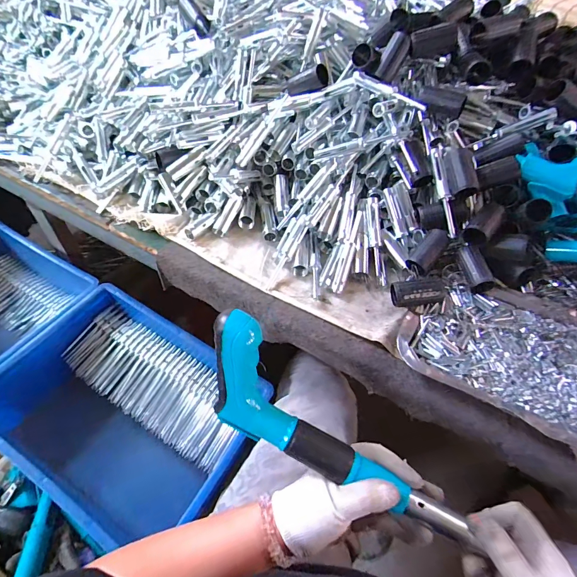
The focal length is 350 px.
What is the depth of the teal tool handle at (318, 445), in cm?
32.8
